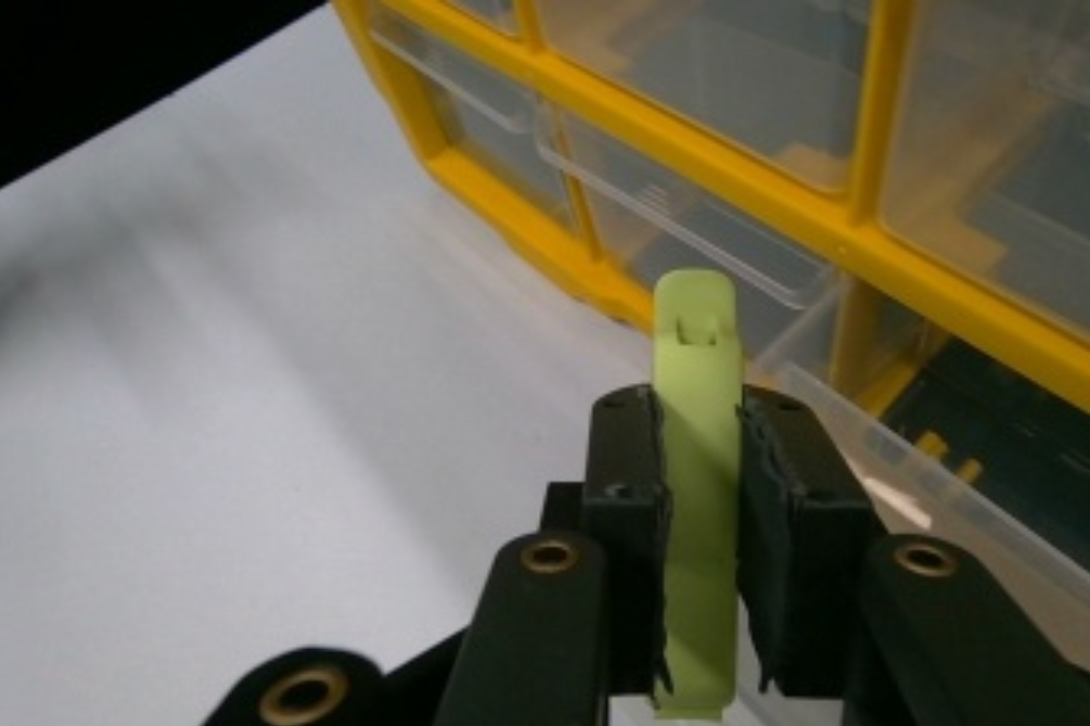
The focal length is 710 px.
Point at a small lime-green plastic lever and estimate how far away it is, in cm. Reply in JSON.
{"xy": [697, 356], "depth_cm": 8.9}
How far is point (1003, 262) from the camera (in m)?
0.14
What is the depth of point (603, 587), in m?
0.06
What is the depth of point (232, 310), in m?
0.36
